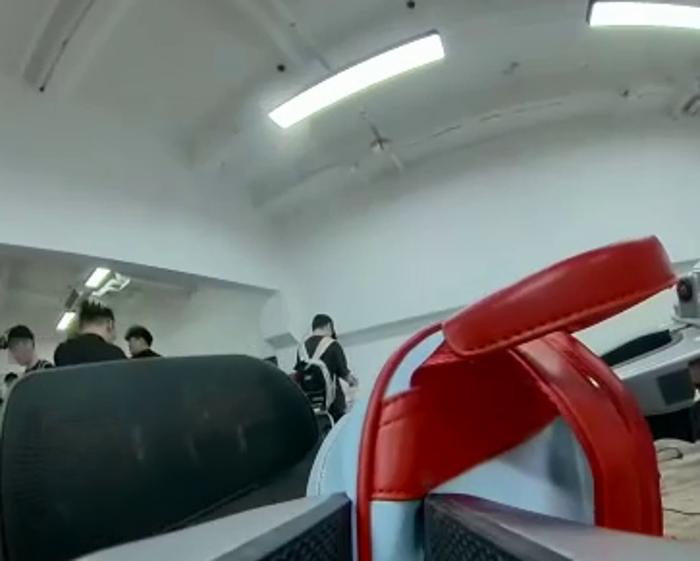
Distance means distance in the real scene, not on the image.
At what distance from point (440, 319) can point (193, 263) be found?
7.807 ft

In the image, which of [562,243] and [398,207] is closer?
[562,243]

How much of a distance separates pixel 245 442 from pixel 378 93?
9.483ft

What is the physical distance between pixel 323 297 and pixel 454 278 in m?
1.489

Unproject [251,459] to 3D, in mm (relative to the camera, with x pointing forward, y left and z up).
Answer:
(298, 124, -204)

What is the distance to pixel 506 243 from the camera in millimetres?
2595

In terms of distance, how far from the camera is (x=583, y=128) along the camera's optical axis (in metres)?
2.375

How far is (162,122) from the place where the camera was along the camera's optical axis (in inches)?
96.06

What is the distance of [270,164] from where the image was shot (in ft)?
10.615

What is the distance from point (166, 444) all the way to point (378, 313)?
289.7 centimetres

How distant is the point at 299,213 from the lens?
3.730 meters

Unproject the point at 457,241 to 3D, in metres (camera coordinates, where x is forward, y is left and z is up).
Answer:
(2.812, -1.054, 0.412)

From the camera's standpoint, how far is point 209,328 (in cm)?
438.5

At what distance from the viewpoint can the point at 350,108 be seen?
8.673ft

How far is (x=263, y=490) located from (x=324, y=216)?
3409 mm

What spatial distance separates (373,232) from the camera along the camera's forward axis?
324.2cm

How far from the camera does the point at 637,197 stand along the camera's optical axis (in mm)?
2064

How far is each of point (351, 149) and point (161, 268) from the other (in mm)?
2100

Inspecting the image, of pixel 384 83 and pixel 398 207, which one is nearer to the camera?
pixel 384 83

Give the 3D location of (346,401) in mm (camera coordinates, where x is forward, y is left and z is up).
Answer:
(2442, 55, -1072)
